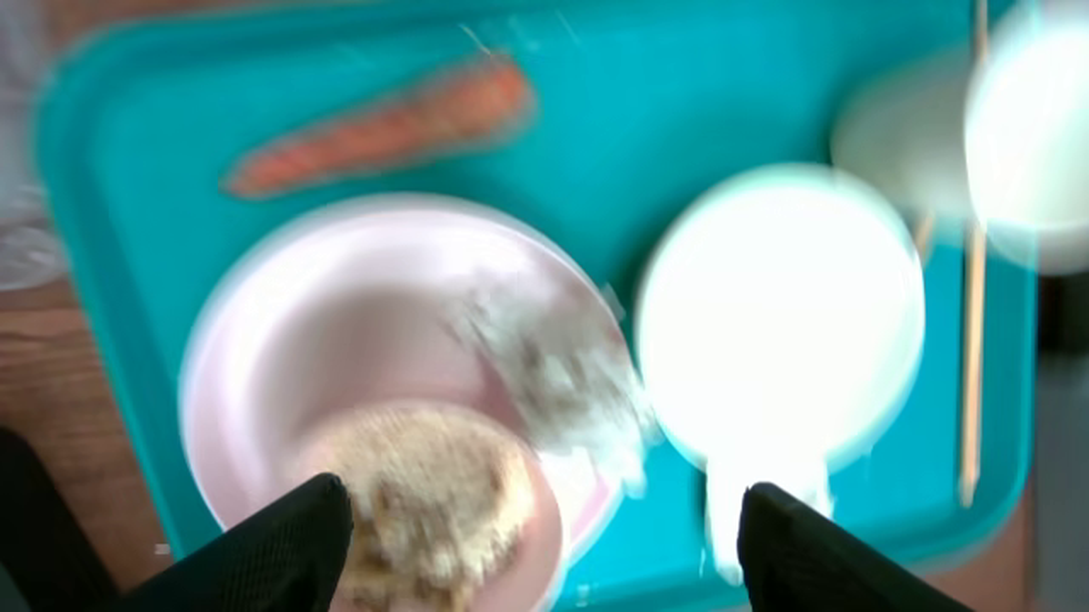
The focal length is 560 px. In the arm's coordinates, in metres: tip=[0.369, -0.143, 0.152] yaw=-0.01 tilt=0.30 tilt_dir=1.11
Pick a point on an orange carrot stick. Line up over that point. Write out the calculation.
Orange carrot stick: at (470, 102)
Where the gripper would land: (497, 322)
Error right in the picture ≈ -0.010 m
Error up in the picture ≈ 0.087 m
Picture right, in the arm's axes = (cos(yaw), sin(yaw)) = (cos(-0.01), sin(-0.01)) = (1.000, -0.010)
Picture up, in the arm's axes = (-sin(yaw), cos(yaw)) = (0.010, 1.000)
Move = error right * picture right + error up * picture up = -0.010 * (1.000, -0.010) + 0.087 * (0.010, 1.000) = (-0.009, 0.087) m
Target = tip + move = (0.369, -0.143) + (-0.009, 0.087) = (0.360, -0.056) m
Distance to move = sqrt((-0.009)^2 + 0.087^2) = 0.087 m
Lined up before the move (within 0.02 m)? 0.087 >= 0.02, so no
